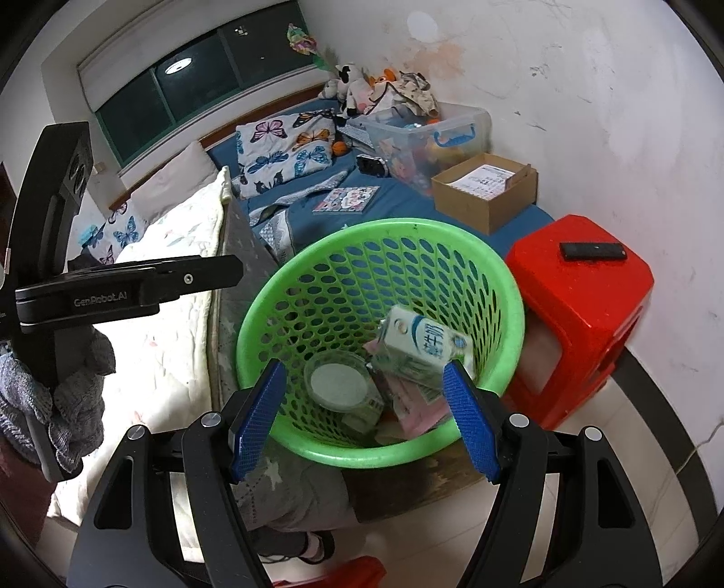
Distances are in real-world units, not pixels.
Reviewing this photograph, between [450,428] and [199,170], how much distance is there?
5.691 feet

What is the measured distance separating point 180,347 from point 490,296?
0.31m

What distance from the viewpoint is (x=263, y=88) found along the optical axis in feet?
5.68

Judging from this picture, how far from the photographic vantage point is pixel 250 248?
52.0 cm

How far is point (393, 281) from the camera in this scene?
1.248 ft

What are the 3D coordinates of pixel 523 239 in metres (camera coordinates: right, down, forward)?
(0.321, -0.104, 0.491)

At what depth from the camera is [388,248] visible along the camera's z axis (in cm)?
34.5

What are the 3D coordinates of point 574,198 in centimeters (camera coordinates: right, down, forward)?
(56.2, -24.9, 55.7)

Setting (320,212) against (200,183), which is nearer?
(320,212)

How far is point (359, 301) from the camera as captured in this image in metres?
0.40

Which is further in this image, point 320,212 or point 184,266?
point 320,212

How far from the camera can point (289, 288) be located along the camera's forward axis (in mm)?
325

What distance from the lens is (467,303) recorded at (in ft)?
1.04

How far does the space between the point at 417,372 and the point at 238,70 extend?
264.9 cm

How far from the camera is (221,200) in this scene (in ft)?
1.50

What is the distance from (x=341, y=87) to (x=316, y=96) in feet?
1.51

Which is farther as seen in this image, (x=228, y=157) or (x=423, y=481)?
(x=228, y=157)
